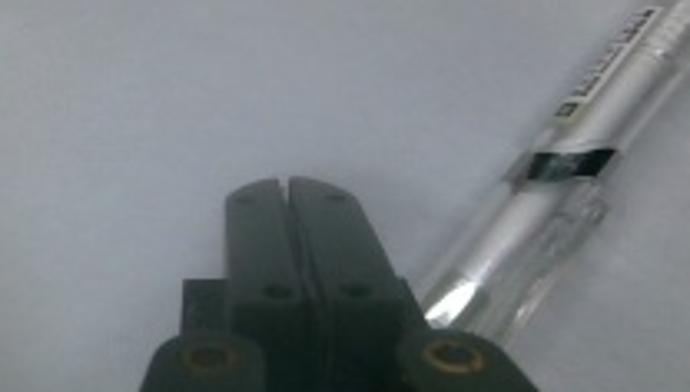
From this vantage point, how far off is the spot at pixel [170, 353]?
It's roughly 69 mm from the lens.

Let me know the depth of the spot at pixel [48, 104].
Estimated at 122 mm.

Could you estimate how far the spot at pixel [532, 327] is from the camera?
110 mm, roughly.

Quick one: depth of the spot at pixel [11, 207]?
The depth is 116 mm.

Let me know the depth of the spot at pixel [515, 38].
The camera is 125 mm from the spot at pixel [515, 38].

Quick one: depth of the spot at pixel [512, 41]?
The depth is 125 mm.

